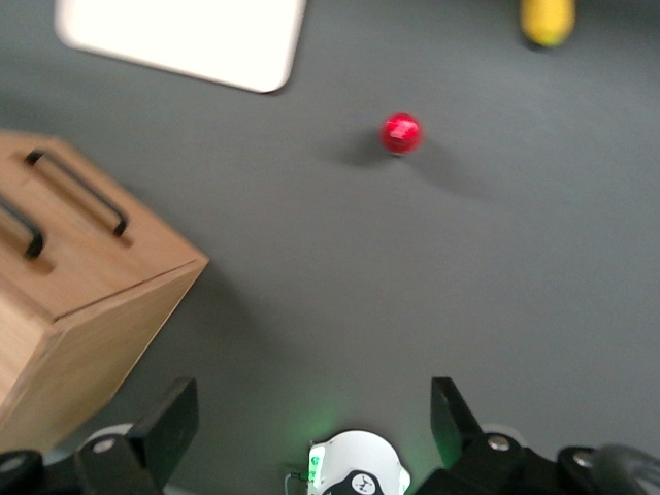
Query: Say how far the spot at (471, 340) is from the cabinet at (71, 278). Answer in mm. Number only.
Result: 580
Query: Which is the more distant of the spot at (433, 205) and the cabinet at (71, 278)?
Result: spot at (433, 205)
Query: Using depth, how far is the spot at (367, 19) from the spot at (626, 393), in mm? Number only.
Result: 724
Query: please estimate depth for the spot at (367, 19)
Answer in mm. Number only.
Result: 583
